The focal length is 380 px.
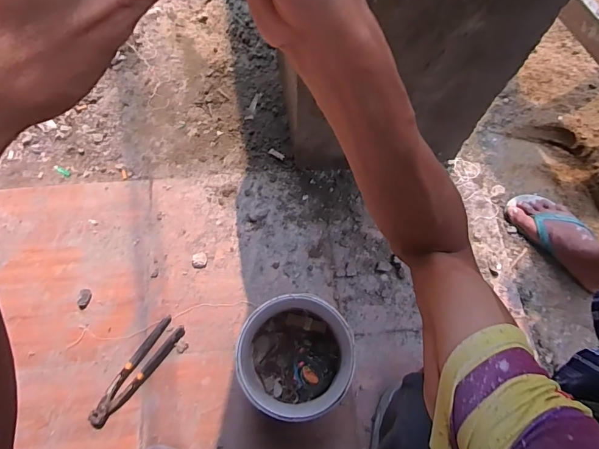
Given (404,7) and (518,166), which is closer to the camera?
(404,7)

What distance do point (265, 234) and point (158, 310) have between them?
0.907 feet

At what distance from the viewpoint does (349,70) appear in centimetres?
22.3

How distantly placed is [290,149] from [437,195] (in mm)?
608

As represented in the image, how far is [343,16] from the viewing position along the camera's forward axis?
191 millimetres

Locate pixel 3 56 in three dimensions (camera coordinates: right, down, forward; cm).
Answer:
(-10.5, -6.0, 13.5)

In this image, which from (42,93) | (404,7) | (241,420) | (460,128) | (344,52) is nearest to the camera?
(42,93)

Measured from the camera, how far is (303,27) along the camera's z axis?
20.0cm

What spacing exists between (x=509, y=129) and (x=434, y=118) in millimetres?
419

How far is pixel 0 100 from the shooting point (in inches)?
5.52

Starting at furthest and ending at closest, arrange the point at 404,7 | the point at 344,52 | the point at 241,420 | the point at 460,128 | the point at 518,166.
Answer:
1. the point at 518,166
2. the point at 460,128
3. the point at 241,420
4. the point at 404,7
5. the point at 344,52

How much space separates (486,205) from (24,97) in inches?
37.25

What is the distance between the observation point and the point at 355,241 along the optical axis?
2.827ft

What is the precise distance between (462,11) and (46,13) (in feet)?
1.796

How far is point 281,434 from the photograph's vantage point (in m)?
0.730

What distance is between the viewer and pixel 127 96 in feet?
3.018

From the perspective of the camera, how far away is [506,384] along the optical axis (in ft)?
0.866

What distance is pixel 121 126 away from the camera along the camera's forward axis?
919 mm

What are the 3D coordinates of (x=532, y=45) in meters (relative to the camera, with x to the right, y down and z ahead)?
(0.374, -0.287, 0.616)

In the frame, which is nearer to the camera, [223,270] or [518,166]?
[223,270]

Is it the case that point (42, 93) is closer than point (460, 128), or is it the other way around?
point (42, 93)

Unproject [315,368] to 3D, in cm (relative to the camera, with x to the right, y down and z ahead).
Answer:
(2.9, 26.4, 70.3)

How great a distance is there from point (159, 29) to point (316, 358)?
0.856 metres
